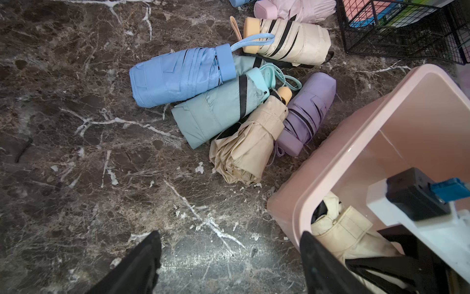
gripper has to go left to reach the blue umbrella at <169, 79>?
Yes
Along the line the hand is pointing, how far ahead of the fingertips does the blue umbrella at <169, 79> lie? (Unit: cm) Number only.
19.8
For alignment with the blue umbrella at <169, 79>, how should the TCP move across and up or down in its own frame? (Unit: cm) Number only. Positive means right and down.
[-9.0, -6.2]
